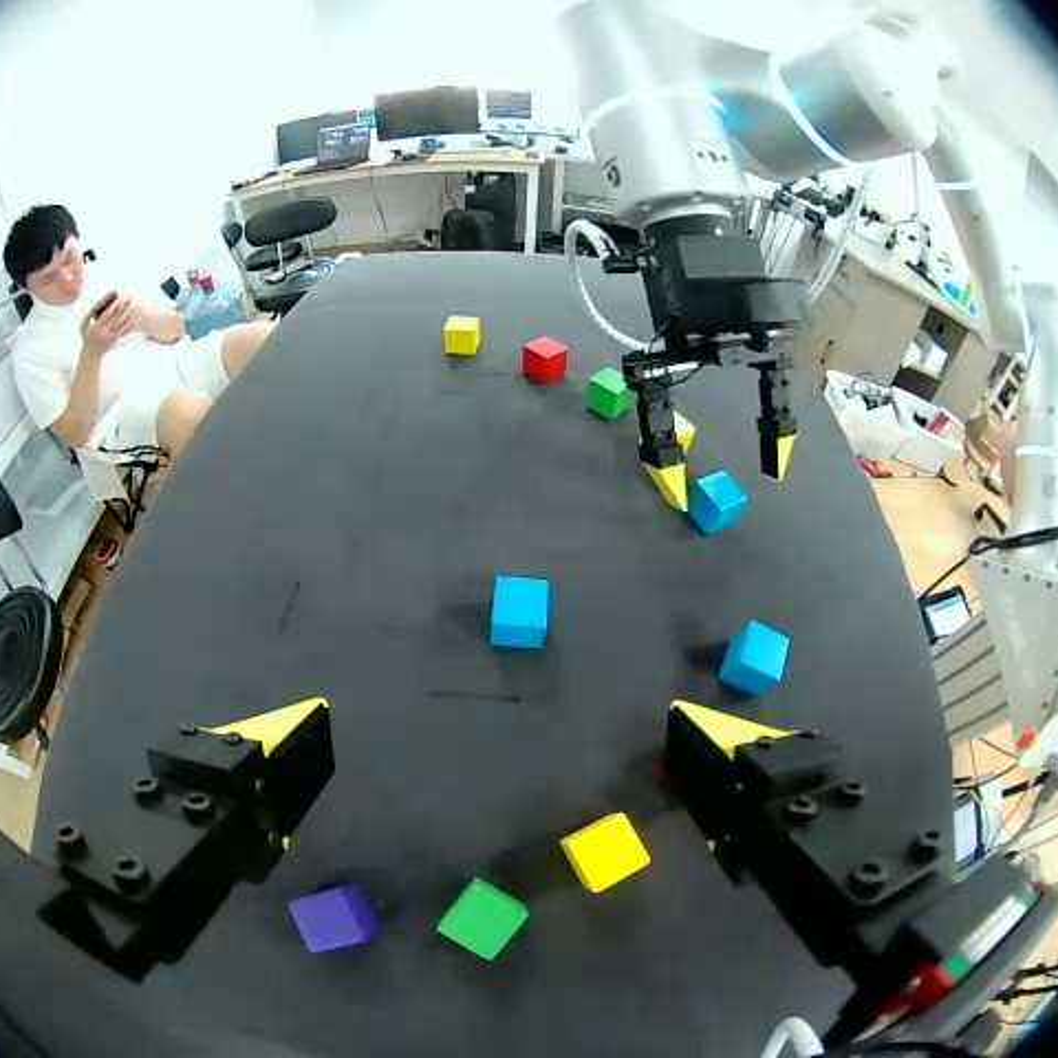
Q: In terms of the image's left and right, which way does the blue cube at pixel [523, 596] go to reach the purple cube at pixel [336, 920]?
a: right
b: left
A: b
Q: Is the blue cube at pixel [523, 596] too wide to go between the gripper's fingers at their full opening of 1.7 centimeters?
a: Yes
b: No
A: a
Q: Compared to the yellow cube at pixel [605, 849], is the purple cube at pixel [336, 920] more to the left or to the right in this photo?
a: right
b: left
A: b
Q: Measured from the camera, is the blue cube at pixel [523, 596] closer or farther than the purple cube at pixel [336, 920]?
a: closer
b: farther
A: b
